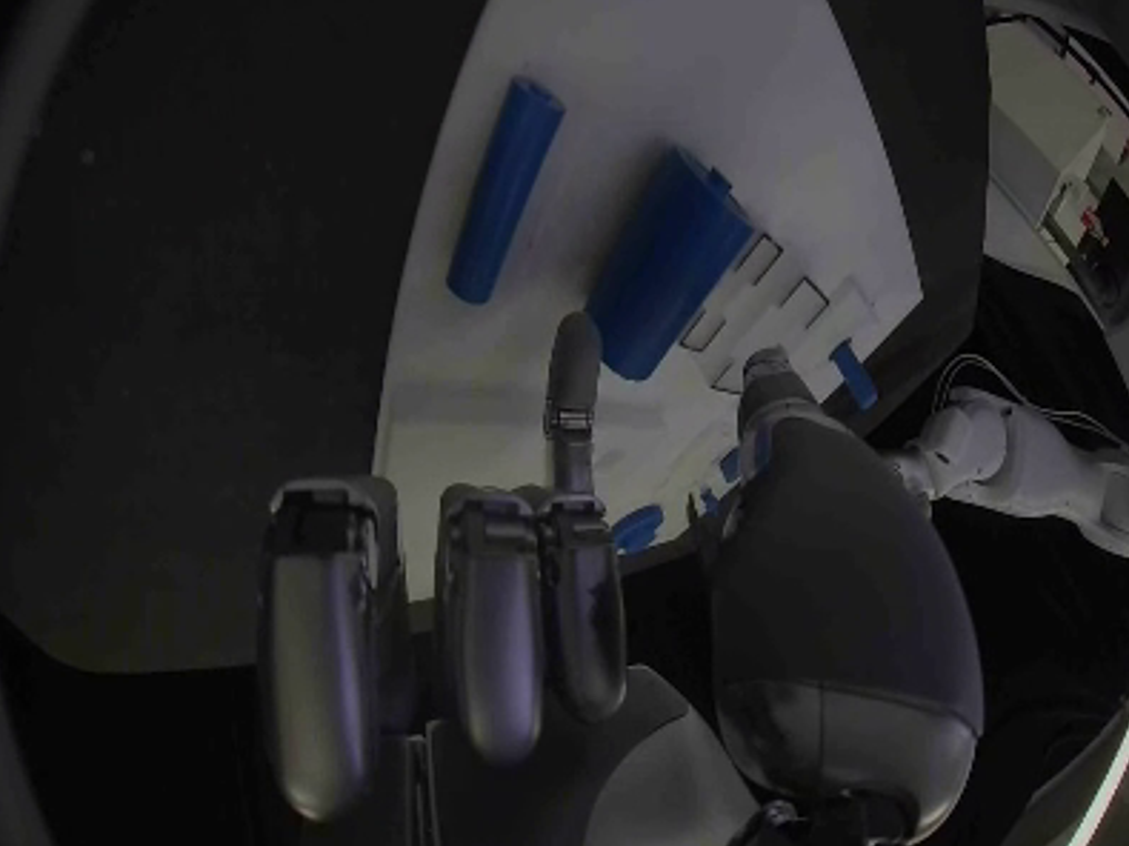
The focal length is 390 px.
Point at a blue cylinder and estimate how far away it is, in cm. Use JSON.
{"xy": [530, 118], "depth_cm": 7.3}
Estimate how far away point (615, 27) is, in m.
0.076
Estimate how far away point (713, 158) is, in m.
0.116
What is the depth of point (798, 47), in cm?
9.3
